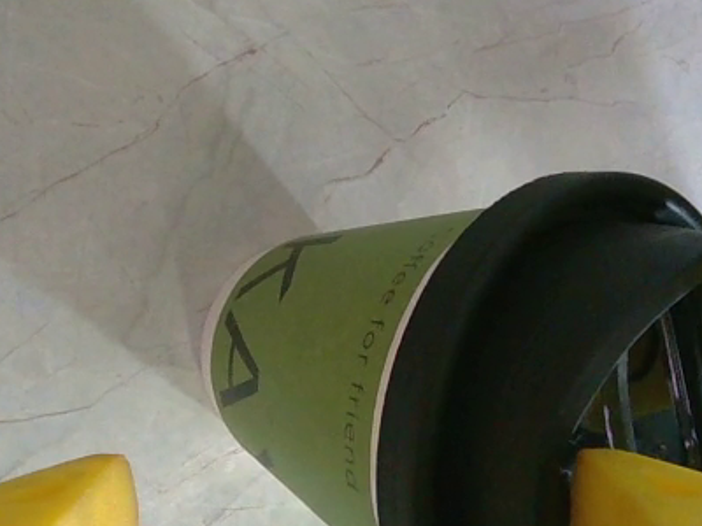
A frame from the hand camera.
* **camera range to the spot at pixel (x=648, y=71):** 0.30 m
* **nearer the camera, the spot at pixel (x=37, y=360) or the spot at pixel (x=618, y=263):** the spot at pixel (x=618, y=263)
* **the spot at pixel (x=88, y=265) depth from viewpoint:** 0.17 m
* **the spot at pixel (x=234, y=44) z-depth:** 0.19 m
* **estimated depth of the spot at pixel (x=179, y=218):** 0.18 m
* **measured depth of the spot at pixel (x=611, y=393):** 0.10 m
